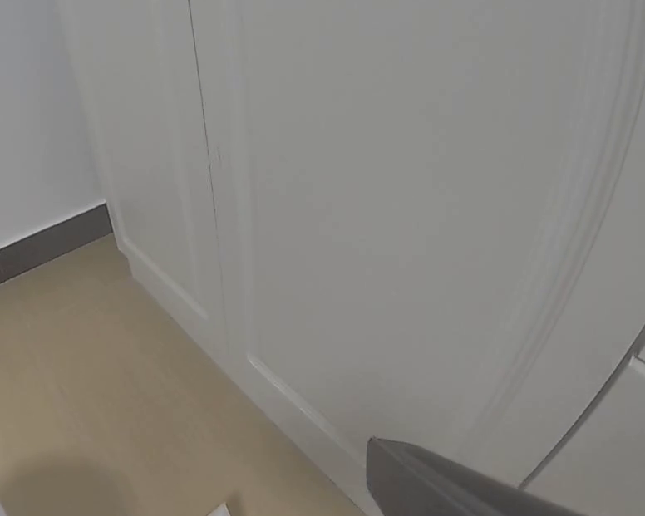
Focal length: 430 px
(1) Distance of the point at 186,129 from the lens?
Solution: 45.5 cm.
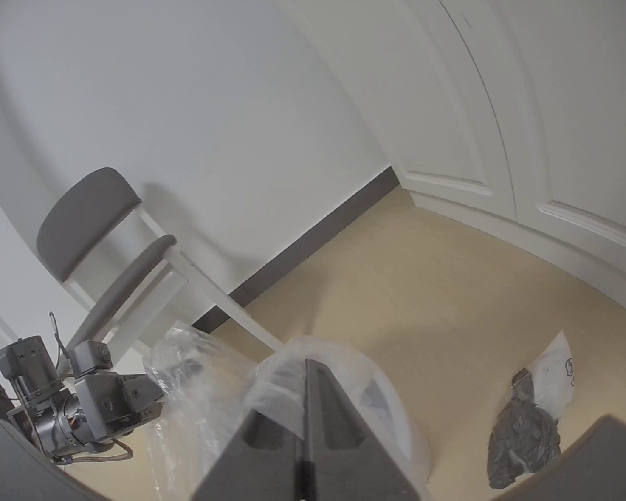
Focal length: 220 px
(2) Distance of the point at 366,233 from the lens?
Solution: 78.9 cm.
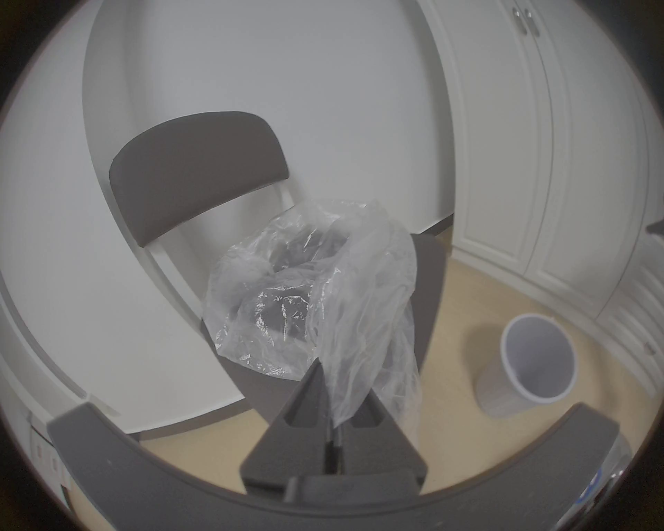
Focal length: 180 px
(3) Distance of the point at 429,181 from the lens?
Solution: 85.2 cm.
